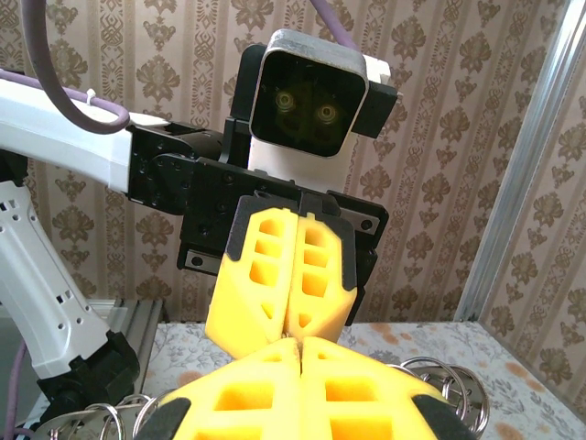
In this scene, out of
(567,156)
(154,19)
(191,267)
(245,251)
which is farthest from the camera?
(567,156)

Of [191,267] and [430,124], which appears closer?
[191,267]

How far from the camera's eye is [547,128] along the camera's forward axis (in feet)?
2.382

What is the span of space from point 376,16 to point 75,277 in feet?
2.398

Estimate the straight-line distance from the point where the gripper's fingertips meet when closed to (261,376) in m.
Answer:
0.023

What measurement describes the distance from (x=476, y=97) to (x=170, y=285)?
721mm

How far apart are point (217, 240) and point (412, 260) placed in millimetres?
718

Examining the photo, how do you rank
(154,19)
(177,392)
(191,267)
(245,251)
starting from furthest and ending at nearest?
(154,19) → (191,267) → (245,251) → (177,392)

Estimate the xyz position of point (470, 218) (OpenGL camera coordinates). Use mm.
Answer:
(398, 3, -811)

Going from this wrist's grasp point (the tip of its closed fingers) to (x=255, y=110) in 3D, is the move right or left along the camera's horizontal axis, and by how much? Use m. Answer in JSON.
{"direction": "left", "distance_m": 0.019}

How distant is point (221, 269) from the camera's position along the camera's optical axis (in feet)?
0.396

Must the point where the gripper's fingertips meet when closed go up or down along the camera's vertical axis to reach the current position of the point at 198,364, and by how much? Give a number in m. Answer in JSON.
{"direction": "down", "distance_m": 0.202}

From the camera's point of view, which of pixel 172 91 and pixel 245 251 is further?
pixel 172 91

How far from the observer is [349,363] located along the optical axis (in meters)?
0.075

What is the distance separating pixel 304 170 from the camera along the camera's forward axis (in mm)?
178

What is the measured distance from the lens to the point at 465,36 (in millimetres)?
661

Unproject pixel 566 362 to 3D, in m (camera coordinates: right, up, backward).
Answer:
(0.512, -0.270, -0.668)

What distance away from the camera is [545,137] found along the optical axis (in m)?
0.731

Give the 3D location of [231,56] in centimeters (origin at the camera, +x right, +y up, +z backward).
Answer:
(-10.8, 27.4, -59.8)

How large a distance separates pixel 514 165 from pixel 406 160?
9.92 inches

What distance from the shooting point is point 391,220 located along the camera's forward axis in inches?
30.38

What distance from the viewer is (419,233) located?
79.8 cm

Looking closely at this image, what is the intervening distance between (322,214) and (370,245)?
4.9 centimetres

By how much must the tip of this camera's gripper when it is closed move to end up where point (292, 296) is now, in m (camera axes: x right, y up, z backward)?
(-0.002, 0.010, -0.025)

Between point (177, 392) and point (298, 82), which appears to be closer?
point (177, 392)

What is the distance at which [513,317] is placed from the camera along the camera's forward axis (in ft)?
2.592

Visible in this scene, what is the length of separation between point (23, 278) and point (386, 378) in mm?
381
